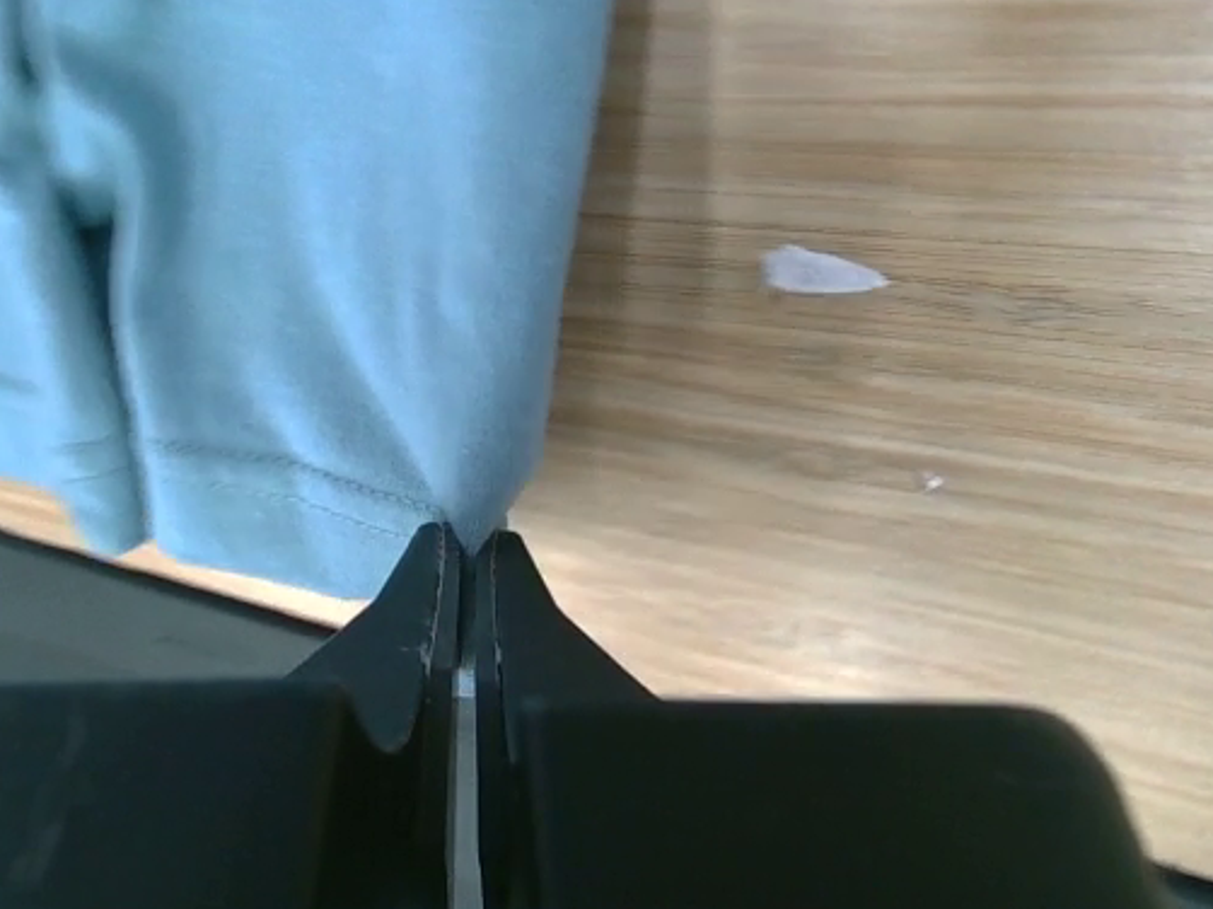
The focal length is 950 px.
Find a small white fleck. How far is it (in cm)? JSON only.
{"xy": [793, 271], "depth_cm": 13.5}
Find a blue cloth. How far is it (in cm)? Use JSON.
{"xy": [143, 187], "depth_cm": 16.7}
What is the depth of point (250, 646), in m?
0.236
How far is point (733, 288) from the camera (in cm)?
14.0
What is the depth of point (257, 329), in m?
0.170
